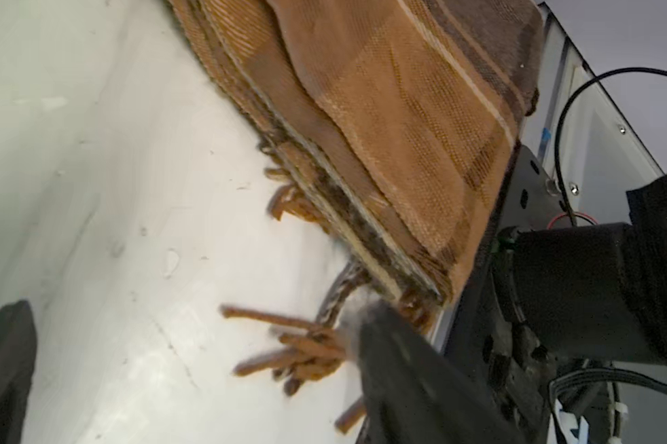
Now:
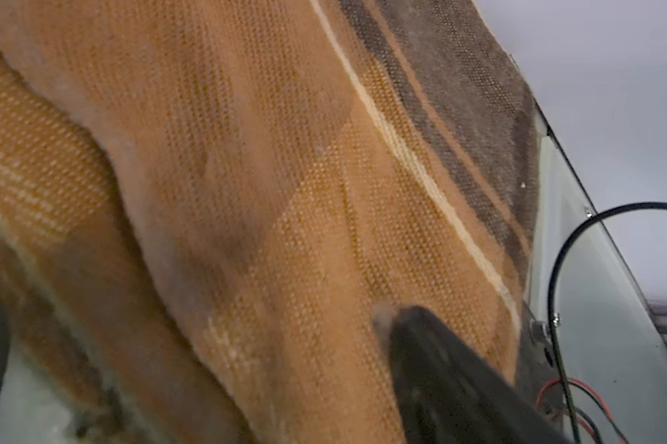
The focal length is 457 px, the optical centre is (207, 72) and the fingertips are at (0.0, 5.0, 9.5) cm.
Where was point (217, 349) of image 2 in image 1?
[327, 104]
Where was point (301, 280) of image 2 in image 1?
[367, 90]
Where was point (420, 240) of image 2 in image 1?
[441, 85]
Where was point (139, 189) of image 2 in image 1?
[287, 34]
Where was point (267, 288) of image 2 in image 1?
[349, 88]
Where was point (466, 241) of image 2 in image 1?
[473, 88]
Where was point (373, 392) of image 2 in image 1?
[411, 150]
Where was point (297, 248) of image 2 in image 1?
[365, 75]
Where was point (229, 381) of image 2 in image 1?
[334, 116]
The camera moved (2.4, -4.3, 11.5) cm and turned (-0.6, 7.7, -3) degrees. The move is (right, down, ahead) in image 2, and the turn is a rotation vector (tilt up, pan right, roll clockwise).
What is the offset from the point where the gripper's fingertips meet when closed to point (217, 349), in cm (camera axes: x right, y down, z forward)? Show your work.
Match in image 1: (327, 104)
Lens distortion: small
Corrected for the turn = (327, 104) rotated by (0.6, -7.7, 3) degrees = (262, 103)
Disparity in y = 103 - 349 = -246 px
Pixels from centre = 103 - 72 = 31 px
Depth = (focal length * move down - pixels from centre * move ahead) / disparity = (457 * (-4.3) - 31 * 11.5) / (-246) = (-1965.1 - 356.5) / (-246) = -2321.6 / (-246) = 9.4 cm
Right of the camera ~ 0.2 cm
Down from the camera ~ 5.4 cm
Offset = (right, down, depth) - fingertips = (0.2, 5.4, 9.4) - (0.0, 5.0, 9.5) = (0.2, 0.4, -0.1) cm
Is that point where the fingertips would close? yes
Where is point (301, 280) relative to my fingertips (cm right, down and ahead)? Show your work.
Match in image 1: (367, 90)
Lens distortion: small
Corrected for the turn = (367, 90) rotated by (0.6, -7.7, 3) degrees = (300, 91)
Disparity in y = 91 - 280 = -189 px
Pixels from centre = 91 - 72 = 19 px
Depth = (focal length * move down - pixels from centre * move ahead) / disparity = (457 * (-4.3) - 19 * 11.5) / (-189) = (-1965.1 - 218.5) / (-189) = -2183.6 / (-189) = 11.6 cm
Right of the camera ~ 2.4 cm
Down from the camera ~ 4.9 cm
Offset = (right, down, depth) - fingertips = (2.4, 4.9, 11.6) - (0.0, 5.0, 9.5) = (2.4, -0.1, 2.1) cm
Is that point where the fingertips would close? no
